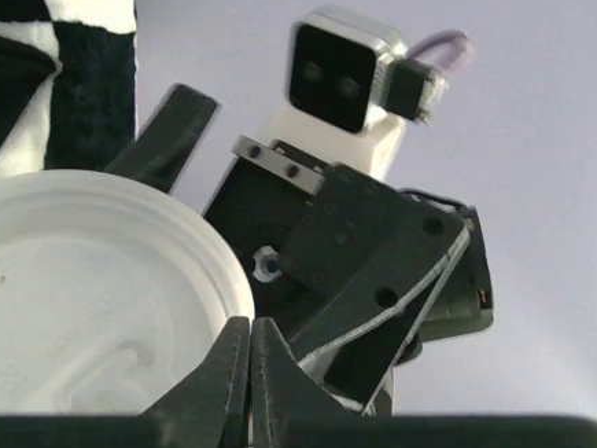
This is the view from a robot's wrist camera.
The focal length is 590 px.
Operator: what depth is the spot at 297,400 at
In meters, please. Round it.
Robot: 0.09 m
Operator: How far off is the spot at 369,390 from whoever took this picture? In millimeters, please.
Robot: 215 mm
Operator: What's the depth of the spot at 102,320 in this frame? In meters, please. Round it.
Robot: 0.16 m
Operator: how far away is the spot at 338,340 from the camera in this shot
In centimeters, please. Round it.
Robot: 19 cm
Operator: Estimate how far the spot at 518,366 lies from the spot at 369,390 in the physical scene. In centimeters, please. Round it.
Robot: 68 cm
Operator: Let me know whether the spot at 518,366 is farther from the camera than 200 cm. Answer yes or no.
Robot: No
